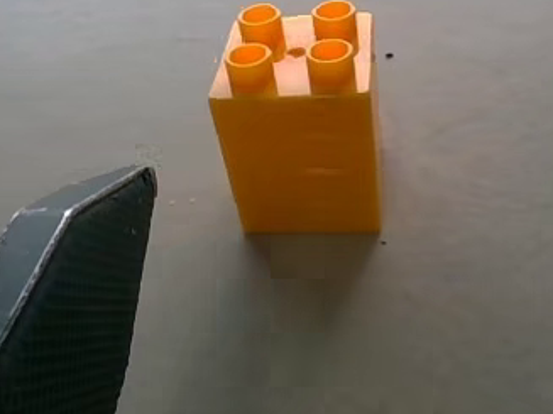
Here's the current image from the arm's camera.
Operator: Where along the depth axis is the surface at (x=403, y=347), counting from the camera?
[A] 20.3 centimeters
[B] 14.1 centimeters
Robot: [B]
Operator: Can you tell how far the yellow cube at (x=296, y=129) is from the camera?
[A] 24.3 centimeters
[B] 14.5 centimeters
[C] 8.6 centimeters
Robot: [B]
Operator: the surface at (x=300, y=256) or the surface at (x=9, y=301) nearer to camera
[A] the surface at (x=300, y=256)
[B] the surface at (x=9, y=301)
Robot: [B]
